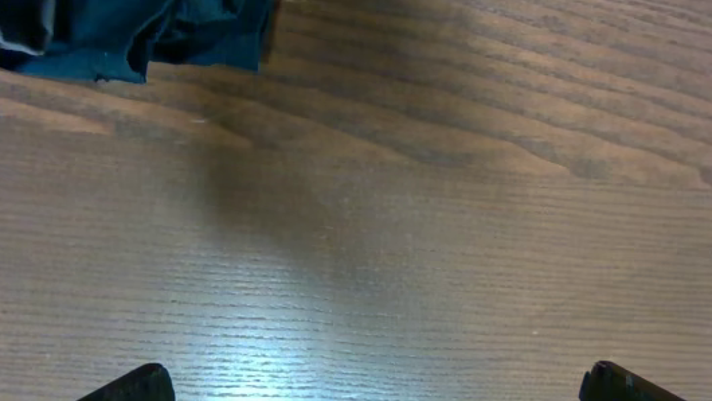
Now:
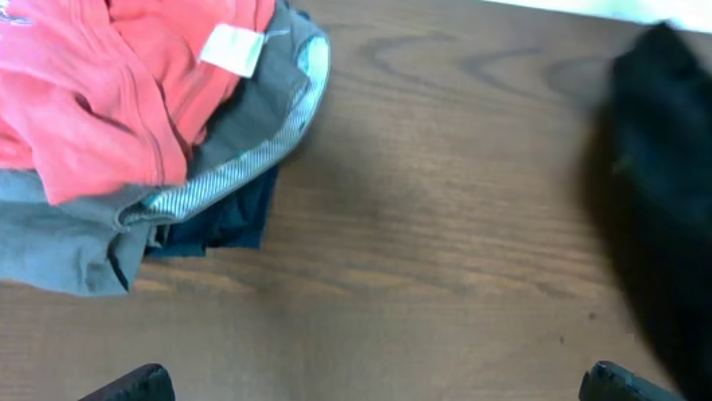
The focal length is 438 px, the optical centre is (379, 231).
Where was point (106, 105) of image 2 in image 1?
out of view
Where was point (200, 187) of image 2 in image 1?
out of view
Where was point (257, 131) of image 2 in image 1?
out of view
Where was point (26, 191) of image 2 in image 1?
out of view
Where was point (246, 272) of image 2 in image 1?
[235, 111]
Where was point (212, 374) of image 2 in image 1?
[186, 276]
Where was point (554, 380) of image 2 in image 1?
[690, 313]
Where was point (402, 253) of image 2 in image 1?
[499, 98]
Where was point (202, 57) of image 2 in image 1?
out of view
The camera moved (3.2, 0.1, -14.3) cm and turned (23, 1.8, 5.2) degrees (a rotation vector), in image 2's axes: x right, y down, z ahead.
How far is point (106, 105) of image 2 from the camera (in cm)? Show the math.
Match in image 1: out of view, so can't triangulate
Depth by eye ≈ 21.6 cm
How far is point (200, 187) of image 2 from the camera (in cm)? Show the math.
Match in image 1: out of view, so can't triangulate
Depth by eye ≈ 26.1 cm
